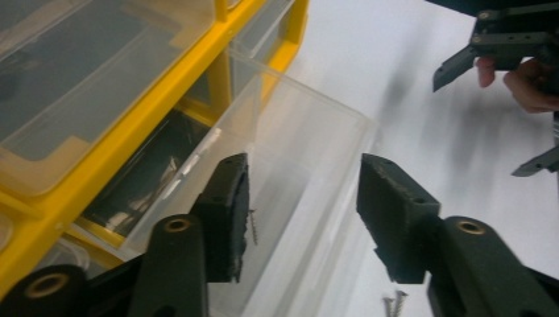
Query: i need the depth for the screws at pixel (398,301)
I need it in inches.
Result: 8.1
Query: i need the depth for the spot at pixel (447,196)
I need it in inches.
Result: 10.2
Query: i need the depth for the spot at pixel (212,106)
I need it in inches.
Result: 8.8
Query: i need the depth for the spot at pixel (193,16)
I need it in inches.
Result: 5.6
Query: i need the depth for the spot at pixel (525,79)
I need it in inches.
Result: 10.6
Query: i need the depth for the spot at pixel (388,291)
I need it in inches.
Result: 8.3
